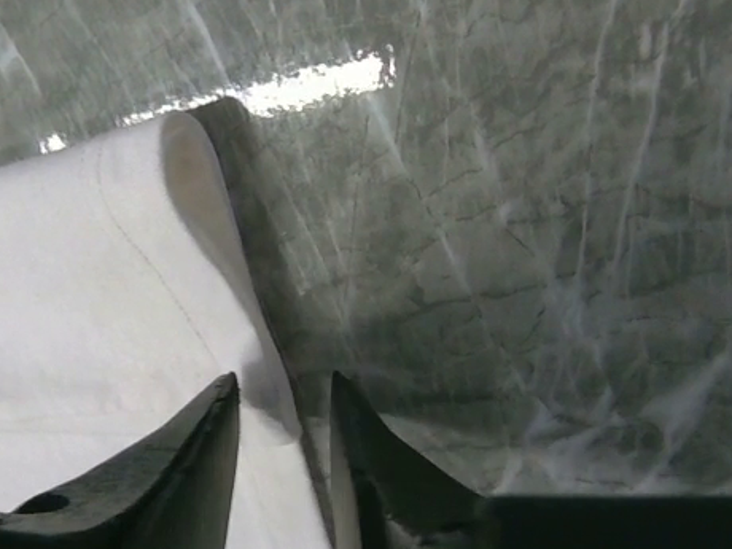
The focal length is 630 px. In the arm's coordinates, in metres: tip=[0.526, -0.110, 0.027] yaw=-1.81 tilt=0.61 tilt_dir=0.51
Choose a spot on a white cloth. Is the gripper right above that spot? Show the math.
White cloth: pixel (15, 319)
Where the gripper would land: (288, 383)
Error right in the image ~ -0.089 m
Error up in the image ~ 0.001 m
Image right, in the arm's axes = (cos(yaw), sin(yaw)) = (cos(-1.81), sin(-1.81)) = (-0.237, -0.972)
Image up, in the arm's axes = (-sin(yaw), cos(yaw)) = (0.972, -0.237)
Move = error right * image right + error up * image up = -0.089 * (-0.237, -0.972) + 0.001 * (0.972, -0.237) = (0.022, 0.086) m
Goal = tip + move = (0.526, -0.110) + (0.022, 0.086) = (0.548, -0.024) m
Distance to move = sqrt(0.022**2 + 0.086**2) = 0.089 m
Lined up (within 0.02 m)? 0.089 >= 0.02, so no
